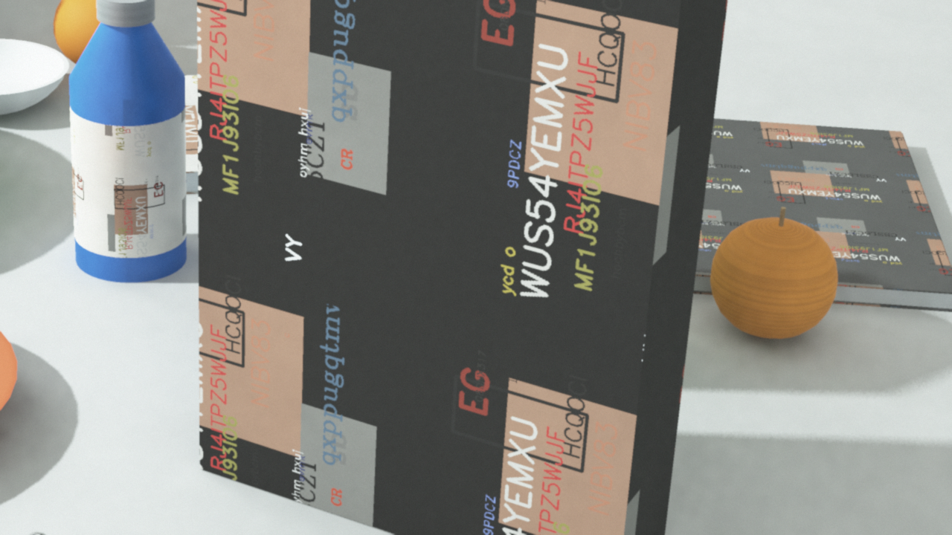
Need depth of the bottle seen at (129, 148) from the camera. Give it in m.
1.055 m
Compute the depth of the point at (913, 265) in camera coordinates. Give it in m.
1.136 m
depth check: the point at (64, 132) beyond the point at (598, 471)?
yes
